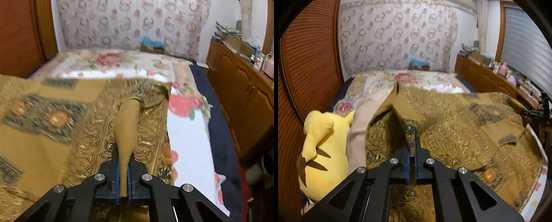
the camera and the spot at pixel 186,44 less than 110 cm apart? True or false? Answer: false
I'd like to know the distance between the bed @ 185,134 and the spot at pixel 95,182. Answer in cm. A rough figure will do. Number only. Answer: 18
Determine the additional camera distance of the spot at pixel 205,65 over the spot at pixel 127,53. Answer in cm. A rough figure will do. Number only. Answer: 53
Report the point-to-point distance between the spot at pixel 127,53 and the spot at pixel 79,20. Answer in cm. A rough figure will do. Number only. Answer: 112
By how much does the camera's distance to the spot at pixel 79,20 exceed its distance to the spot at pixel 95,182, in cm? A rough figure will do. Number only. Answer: 142
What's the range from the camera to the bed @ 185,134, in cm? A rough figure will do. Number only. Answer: 21
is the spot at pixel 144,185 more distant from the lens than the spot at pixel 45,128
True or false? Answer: false
